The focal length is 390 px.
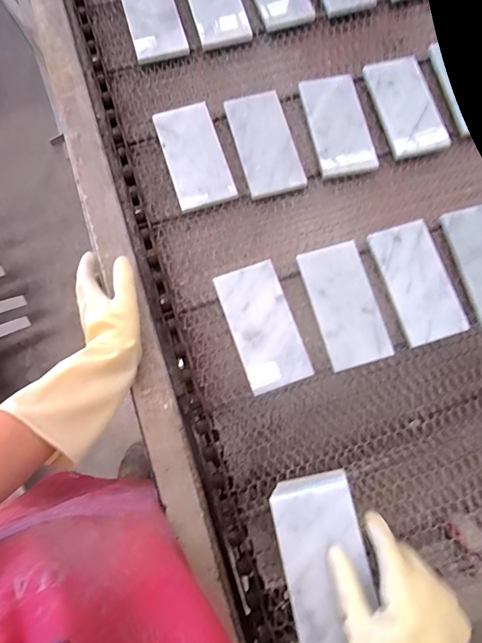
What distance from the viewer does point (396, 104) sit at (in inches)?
22.81

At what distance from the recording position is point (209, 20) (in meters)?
0.622

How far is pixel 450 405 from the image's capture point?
49.8cm

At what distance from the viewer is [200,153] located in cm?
55.3

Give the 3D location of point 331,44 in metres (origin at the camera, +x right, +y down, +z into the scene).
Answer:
(0.146, -0.449, 0.634)

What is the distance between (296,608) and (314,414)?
0.661 feet

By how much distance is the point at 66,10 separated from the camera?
64.1 cm

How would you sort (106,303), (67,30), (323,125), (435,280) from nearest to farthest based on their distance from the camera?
(106,303), (435,280), (323,125), (67,30)

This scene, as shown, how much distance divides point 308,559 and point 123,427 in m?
1.021

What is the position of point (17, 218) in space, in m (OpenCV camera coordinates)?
(-0.863, -0.401, 1.513)

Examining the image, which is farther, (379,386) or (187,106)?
(187,106)

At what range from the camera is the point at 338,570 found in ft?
1.158

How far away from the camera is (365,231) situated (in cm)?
55.4

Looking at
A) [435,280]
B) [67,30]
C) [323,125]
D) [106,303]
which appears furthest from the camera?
[67,30]

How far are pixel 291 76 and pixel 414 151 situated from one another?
228 mm

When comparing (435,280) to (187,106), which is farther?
(187,106)

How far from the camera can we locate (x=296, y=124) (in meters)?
0.594

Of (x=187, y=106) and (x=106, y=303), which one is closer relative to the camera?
(x=106, y=303)

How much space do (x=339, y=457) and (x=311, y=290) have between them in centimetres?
21.1

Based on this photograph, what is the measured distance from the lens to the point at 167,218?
1.797ft

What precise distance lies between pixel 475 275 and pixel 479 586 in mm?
1311

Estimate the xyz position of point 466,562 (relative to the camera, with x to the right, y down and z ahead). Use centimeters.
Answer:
(26.3, 28.1, 45.7)

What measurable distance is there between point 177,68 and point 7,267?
1151 millimetres
